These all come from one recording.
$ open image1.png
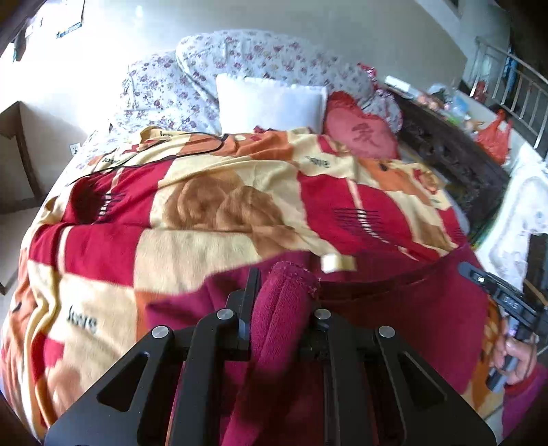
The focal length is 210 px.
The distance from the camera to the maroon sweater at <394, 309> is 0.159 meters.
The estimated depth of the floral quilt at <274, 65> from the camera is 0.624 meters.
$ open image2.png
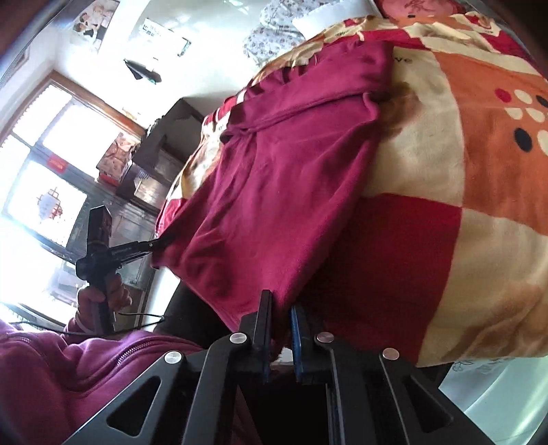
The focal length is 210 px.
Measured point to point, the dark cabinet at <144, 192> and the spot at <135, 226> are 0.415 meters apart.
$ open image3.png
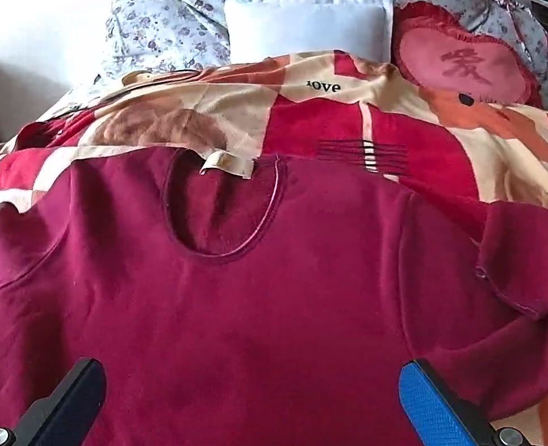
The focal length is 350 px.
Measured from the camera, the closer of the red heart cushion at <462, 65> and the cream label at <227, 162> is the cream label.
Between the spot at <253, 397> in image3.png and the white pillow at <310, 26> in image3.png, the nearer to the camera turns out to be the spot at <253, 397> in image3.png.
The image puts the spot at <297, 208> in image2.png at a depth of 0.221 meters.
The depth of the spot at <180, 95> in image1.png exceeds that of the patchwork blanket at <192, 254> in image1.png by 0.362 meters.
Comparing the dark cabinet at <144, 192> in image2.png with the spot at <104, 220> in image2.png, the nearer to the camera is the spot at <104, 220> in image2.png.
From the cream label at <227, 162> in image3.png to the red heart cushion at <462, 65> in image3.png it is 0.703 meters.
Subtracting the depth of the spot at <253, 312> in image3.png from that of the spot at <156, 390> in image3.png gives -0.036 meters.
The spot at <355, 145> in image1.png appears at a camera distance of 0.728 meters.
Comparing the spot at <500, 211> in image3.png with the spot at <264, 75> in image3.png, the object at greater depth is the spot at <264, 75> in image3.png.
